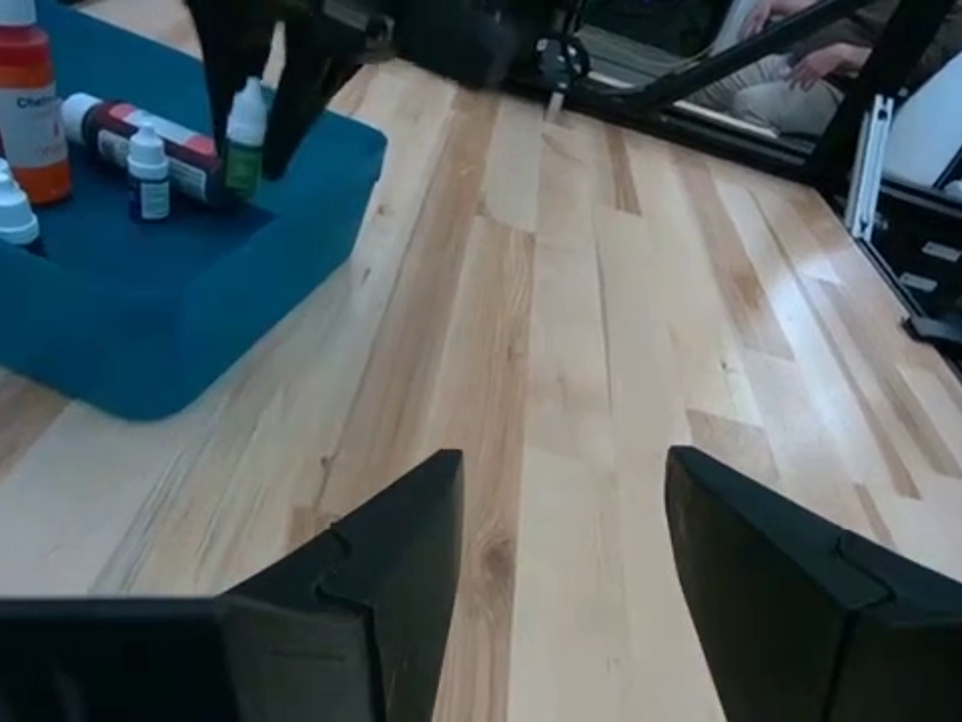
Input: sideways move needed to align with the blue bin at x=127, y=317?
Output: 5.2 inches to the left
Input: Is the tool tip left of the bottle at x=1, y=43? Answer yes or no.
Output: no
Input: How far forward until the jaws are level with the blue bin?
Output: 3.9 inches
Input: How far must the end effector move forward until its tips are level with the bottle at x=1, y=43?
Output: 7.9 inches
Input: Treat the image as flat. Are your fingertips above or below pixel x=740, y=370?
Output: below
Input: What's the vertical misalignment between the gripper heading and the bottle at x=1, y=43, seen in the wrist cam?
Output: 3.6 inches up
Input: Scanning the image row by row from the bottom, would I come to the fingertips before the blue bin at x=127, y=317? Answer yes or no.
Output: yes
